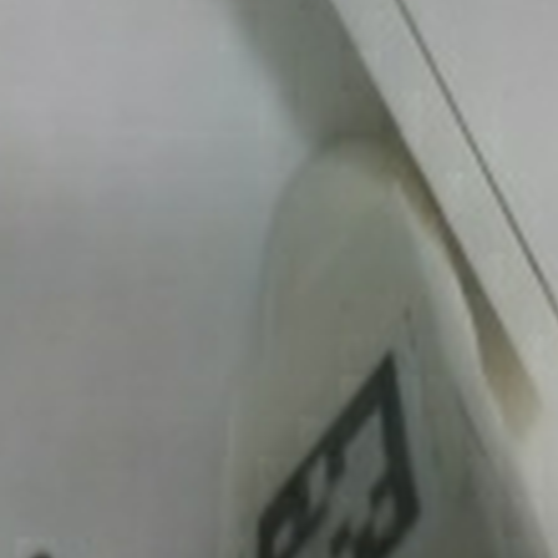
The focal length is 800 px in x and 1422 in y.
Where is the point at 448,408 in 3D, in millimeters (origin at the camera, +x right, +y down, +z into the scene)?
(17, 7, 81)

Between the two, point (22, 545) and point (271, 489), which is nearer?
point (271, 489)

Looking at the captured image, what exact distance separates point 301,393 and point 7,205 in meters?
0.063

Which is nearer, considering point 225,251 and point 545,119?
point 545,119

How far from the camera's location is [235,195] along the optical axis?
5.56 inches

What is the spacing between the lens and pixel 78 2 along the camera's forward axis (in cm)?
13.3

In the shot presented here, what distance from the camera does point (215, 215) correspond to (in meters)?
0.142

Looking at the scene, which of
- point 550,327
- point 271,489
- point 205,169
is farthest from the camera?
point 205,169

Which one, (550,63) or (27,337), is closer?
(550,63)

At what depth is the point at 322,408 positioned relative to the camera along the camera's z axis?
0.321 feet

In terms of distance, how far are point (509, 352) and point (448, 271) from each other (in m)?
0.014

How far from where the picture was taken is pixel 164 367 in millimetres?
148

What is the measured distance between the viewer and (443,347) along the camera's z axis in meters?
0.089

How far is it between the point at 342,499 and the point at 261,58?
62mm

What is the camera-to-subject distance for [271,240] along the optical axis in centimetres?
13.9

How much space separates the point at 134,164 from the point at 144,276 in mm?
12

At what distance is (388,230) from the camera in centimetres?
11.1

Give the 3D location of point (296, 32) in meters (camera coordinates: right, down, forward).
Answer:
(0.003, -0.023, 0.135)

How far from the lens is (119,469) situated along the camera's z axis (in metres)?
0.152

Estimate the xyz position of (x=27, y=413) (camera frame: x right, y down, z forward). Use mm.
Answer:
(-45, 13, 149)

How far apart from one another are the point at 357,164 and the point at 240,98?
2.2 cm

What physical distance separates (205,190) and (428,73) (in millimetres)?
46

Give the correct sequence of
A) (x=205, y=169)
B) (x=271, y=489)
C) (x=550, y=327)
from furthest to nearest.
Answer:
1. (x=205, y=169)
2. (x=550, y=327)
3. (x=271, y=489)
